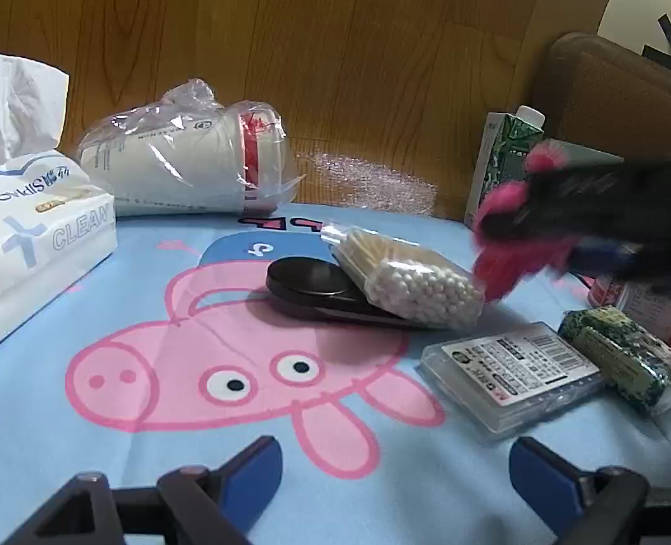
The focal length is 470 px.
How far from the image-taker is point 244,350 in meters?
0.213

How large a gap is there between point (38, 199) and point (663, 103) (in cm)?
61.4

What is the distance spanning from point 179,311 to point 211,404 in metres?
0.072

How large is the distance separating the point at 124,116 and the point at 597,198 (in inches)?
13.42

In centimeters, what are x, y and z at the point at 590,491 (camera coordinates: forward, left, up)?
(8.7, -5.7, -4.9)

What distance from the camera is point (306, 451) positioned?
0.164 m

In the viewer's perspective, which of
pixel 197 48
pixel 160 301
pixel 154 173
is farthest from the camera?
pixel 197 48

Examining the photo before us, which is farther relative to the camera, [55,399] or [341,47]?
[341,47]

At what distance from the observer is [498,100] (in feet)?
1.508

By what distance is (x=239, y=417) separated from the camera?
0.175m

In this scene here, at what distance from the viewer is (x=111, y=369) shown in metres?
0.187

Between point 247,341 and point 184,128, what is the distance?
0.197m

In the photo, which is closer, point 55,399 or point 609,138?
point 55,399

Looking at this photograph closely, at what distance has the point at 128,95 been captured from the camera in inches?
16.50

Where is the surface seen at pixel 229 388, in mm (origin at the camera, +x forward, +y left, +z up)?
(189, 45, -47)

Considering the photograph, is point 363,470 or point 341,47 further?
point 341,47

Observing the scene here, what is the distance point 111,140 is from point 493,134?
338 millimetres

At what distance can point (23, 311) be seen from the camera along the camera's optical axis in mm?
202

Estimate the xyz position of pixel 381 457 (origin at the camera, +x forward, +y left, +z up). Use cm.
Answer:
(16.5, -1.6, -6.8)

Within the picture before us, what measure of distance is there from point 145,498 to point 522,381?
0.170 metres

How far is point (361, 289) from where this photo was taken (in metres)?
0.238

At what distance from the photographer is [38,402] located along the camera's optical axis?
0.162 metres

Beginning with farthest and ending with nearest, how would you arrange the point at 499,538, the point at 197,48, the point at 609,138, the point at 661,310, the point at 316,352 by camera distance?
the point at 609,138 > the point at 197,48 > the point at 661,310 > the point at 316,352 > the point at 499,538
